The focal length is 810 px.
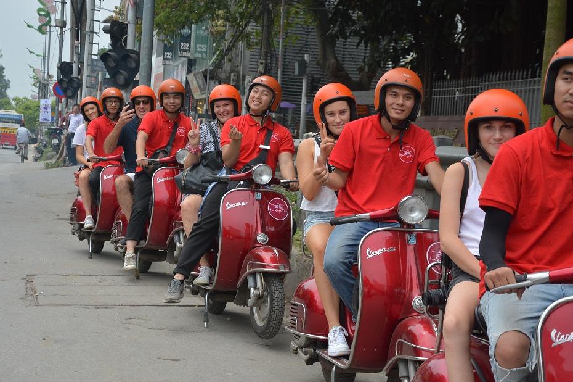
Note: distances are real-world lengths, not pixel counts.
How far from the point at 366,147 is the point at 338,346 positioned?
112cm

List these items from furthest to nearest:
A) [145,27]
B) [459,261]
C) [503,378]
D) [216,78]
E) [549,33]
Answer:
[216,78]
[145,27]
[549,33]
[459,261]
[503,378]

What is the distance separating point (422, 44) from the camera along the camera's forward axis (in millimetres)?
16373

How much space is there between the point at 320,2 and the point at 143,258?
1281 centimetres

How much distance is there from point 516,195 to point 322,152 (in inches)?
70.8

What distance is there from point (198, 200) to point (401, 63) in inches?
485

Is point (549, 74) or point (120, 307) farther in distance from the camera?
point (120, 307)

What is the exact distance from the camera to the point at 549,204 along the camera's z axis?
2795mm

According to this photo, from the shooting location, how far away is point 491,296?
2842 mm

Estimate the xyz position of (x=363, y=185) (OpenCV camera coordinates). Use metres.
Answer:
(0.44, -0.03, 4.63)

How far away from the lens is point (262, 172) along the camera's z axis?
628cm

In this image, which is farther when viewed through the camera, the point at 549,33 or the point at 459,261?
the point at 549,33

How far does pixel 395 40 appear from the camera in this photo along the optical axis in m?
16.3

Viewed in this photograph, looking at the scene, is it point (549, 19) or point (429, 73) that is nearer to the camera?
point (549, 19)

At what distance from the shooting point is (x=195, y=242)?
21.6 ft

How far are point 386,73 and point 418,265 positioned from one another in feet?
3.75

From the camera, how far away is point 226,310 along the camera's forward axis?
24.1 ft

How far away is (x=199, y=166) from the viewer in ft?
23.7

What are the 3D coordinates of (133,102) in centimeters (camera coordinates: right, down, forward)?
(-175, -101, 928)

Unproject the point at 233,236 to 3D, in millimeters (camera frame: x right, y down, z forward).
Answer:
(-413, 357, 6369)

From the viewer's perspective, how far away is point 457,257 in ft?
10.7

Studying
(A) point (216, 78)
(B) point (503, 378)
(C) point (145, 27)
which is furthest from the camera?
(A) point (216, 78)

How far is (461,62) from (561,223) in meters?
15.3
